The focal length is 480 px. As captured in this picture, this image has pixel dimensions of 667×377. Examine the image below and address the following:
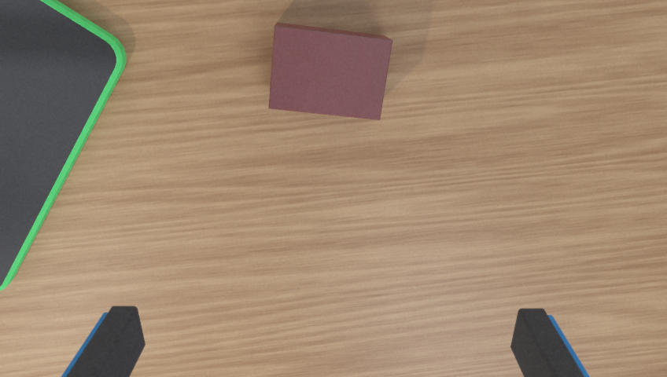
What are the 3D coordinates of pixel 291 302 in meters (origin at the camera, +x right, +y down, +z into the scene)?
(-0.024, 0.065, 0.269)

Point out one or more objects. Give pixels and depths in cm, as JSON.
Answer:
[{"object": "block", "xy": [329, 71], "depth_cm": 19.7}]

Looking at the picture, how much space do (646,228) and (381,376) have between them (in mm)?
175

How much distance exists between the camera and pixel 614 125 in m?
0.24

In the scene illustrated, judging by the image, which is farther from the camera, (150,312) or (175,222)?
(150,312)

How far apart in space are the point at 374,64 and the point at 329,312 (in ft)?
0.48

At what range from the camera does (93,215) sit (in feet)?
0.79

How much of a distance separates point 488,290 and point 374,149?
11.0cm

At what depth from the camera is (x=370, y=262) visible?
0.858 feet

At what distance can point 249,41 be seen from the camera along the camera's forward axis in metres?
0.21

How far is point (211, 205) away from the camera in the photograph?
0.795 feet

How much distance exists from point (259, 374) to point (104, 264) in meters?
0.11

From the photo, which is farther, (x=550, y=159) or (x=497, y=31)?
(x=550, y=159)

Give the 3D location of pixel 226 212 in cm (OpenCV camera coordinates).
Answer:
(-5.5, 1.2, 24.4)

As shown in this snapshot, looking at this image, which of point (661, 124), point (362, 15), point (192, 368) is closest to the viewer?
point (362, 15)

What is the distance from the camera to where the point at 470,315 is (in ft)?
0.92

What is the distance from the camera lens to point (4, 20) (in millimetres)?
196

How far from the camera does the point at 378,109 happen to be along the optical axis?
0.20 meters
